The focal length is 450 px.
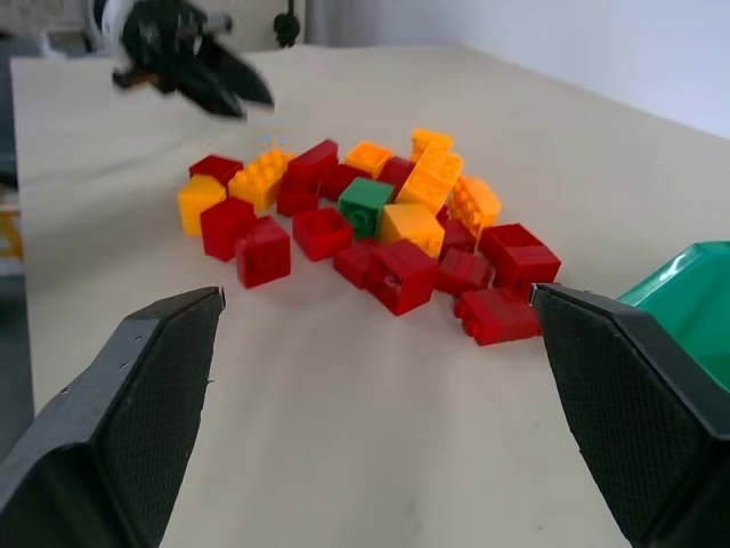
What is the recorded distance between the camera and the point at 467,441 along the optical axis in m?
0.206

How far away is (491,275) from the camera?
0.290 meters

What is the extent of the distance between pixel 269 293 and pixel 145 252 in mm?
93

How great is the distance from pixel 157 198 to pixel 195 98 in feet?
0.264

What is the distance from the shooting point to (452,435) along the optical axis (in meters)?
0.208

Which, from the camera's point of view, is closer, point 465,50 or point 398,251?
point 398,251

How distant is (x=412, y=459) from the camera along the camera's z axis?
0.197 metres

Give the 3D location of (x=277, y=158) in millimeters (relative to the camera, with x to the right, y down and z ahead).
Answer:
(-66, -94, 371)

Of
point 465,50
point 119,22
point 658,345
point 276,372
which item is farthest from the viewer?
point 465,50

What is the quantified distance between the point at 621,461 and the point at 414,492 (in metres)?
0.130

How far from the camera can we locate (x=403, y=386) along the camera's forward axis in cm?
22.9

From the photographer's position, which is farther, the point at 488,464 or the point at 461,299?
the point at 461,299

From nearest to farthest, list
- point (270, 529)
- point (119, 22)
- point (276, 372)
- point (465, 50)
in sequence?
point (270, 529), point (276, 372), point (119, 22), point (465, 50)

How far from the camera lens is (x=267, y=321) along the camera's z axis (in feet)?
0.842

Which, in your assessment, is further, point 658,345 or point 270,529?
point 270,529

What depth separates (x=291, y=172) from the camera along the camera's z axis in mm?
349

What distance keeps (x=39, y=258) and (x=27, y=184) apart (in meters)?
0.111

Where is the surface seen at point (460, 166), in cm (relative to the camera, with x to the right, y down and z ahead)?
(7.7, -8.0, 34.0)

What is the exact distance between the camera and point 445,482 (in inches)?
7.46

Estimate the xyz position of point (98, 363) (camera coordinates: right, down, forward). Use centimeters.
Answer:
(-3.8, 1.3, 6.6)

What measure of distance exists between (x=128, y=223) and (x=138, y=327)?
282mm

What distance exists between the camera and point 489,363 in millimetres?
245

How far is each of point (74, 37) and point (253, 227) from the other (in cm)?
17.9
